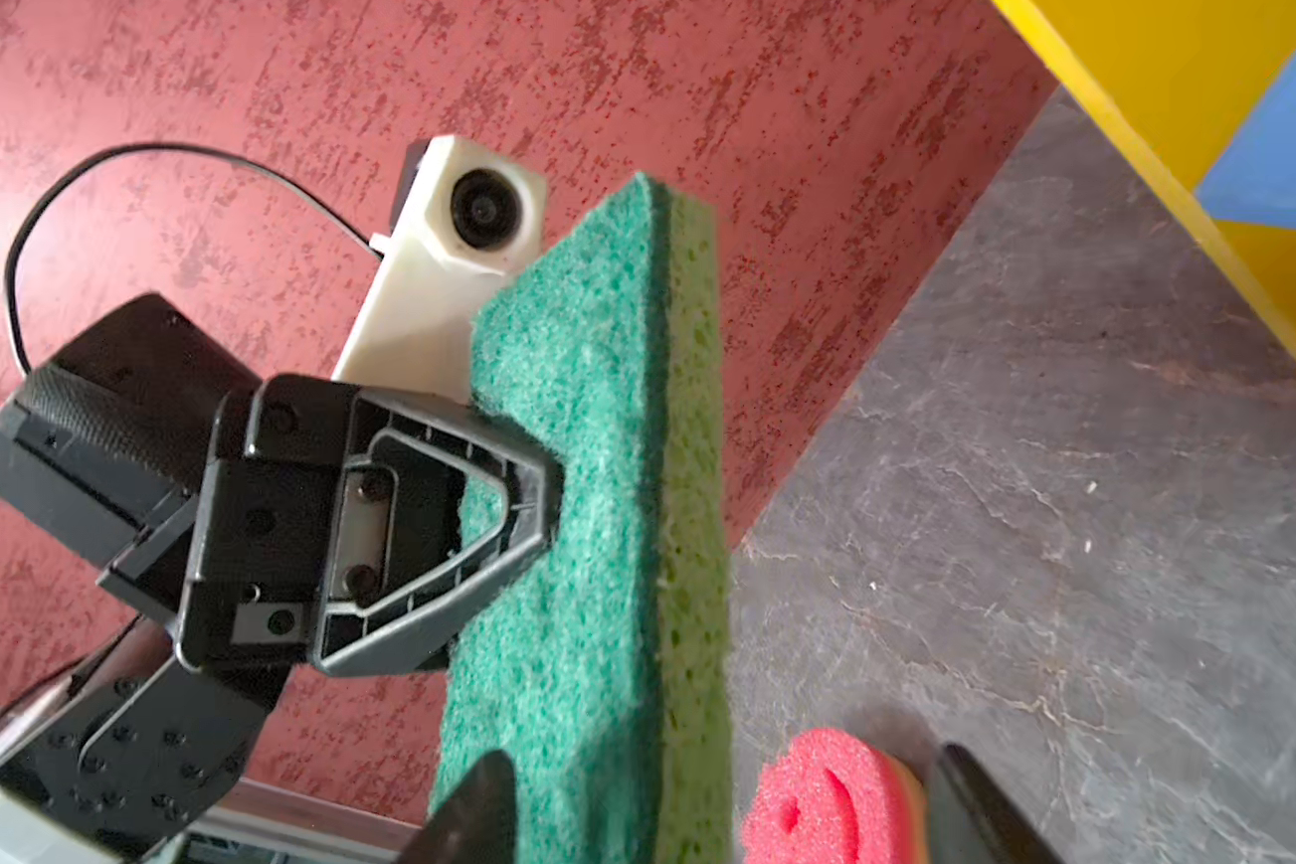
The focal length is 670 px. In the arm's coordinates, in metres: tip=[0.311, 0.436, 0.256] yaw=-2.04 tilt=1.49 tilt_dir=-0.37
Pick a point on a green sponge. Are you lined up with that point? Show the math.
Green sponge: at (588, 664)
Where the gripper would land, going straight down: (703, 787)
Error right in the picture ≈ -0.009 m
Error up in the picture ≈ 0.017 m
Picture right, in the arm's axes = (cos(yaw), sin(yaw)) = (cos(-2.04), sin(-2.04)) = (-0.452, -0.892)
Picture up, in the arm's axes = (-sin(yaw), cos(yaw)) = (0.892, -0.452)
Move = error right · picture right + error up · picture up = -0.009 · (-0.452, -0.892) + 0.017 · (0.892, -0.452) = (0.019, 0.000) m
New position = tip + move = (0.311, 0.436) + (0.019, 0.000) = (0.330, 0.436) m
Length of the move = √(0.019² + 0.000²) = 0.019 m
Lined up (within 0.02 m)? 0.019 < 0.02, so yes
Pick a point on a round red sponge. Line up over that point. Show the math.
Round red sponge: at (833, 826)
Where the gripper would land, going straight down: (703, 787)
Error right in the picture ≈ -0.151 m, after correcting for the viewing angle (in raw pixels, the point is right of the landing spot)
Error up in the picture ≈ 0.106 m, after correcting for the viewing angle (in raw pixels, the point is below the landing spot)
Picture right, in the arm's axes = (cos(yaw), sin(yaw)) = (cos(-2.04), sin(-2.04)) = (-0.452, -0.892)
Picture up, in the arm's axes = (-sin(yaw), cos(yaw)) = (0.892, -0.452)
Move = error right · picture right + error up · picture up = -0.151 · (-0.452, -0.892) + 0.106 · (0.892, -0.452) = (0.163, 0.087) m
New position = tip + move = (0.311, 0.436) + (0.163, 0.087) = (0.474, 0.523) m
Length of the move = √(0.163² + 0.087²) = 0.185 m
Already lined up (within 0.02 m)? 0.185 ≥ 0.02, so no
